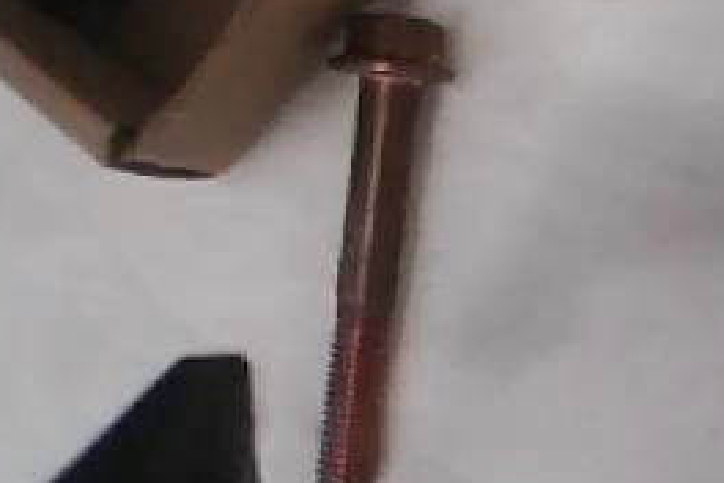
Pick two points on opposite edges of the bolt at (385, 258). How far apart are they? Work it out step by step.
Actual span ≈ 7.4 cm
Opposite edges: (377, 477), (394, 14)
Apparent span = √((394 − 377)² + (477 − 14)²) = 463 px
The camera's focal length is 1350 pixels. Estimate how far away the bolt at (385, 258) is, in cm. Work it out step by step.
Depth = focal length × actual span ÷ apparent span = 1350 × 7.4 ÷ 463 = 21.6 cm
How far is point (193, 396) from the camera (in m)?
0.105
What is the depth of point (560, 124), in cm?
22.2
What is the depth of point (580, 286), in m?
0.218
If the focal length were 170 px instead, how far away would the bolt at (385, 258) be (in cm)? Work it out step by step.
Depth = focal length × actual span ÷ apparent span = 170 × 7.4 ÷ 463 = 2.7 cm
